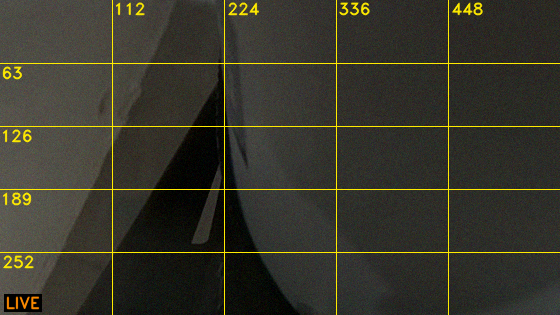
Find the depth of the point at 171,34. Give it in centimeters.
That's 40.6 cm.
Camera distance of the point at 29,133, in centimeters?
About 37.5 cm.
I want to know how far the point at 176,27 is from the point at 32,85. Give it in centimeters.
Estimated: 10.5 cm.
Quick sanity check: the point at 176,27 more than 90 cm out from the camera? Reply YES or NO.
NO
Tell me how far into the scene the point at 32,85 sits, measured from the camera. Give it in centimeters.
I'd say 37.7 cm.
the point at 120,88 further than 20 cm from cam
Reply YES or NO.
YES
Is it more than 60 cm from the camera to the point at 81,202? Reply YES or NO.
NO
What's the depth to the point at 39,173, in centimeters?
The camera is 37.4 cm from the point at 39,173.
